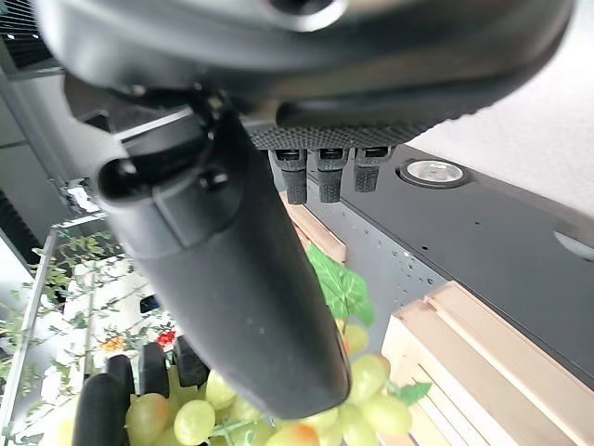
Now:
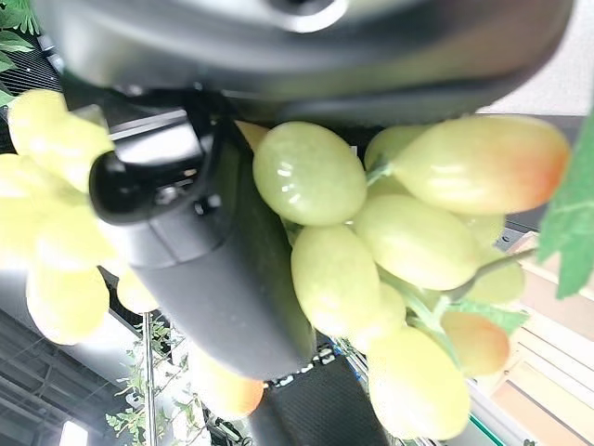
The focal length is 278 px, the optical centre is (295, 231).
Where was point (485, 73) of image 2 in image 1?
on the gripper
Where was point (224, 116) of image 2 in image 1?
on the gripper
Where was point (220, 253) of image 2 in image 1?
moved
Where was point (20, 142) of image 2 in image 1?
out of view
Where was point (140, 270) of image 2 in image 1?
on the gripper
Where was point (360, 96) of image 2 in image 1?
on the gripper
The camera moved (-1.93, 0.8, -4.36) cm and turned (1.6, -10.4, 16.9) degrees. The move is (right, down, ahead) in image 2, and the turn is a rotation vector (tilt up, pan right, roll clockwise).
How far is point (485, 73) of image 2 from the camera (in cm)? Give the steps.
Match in image 1: it moves with the camera, so can't triangulate
Depth ≈ 5.6 cm
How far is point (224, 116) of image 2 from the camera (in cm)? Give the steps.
Match in image 1: it moves with the camera, so can't triangulate
Depth ≈ 6.4 cm
